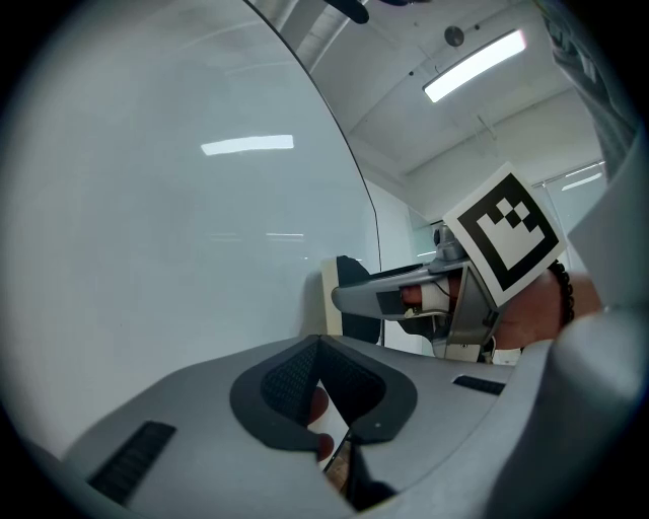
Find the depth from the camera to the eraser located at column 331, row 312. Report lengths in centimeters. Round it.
It's about 16 centimeters away.

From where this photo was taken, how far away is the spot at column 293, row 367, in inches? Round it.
Somewhere near 3 inches.

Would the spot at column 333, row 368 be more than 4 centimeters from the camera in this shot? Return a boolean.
true

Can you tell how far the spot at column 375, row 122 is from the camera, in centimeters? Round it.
That's 164 centimeters.

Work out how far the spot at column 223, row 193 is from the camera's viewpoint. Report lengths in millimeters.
88 millimeters, roughly.

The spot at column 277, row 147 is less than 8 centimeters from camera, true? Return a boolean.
false

